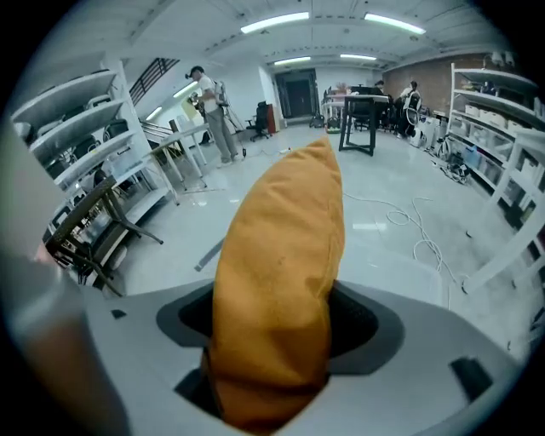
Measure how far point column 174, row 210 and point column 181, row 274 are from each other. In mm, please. ~945 millimeters
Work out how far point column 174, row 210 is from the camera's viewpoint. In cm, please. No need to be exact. ~126 centimeters
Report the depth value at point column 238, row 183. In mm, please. ~1381 millimeters
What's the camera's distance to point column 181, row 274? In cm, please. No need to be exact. ~65 centimeters
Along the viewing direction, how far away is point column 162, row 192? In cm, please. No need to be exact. ~138 centimeters
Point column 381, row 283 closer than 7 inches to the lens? no
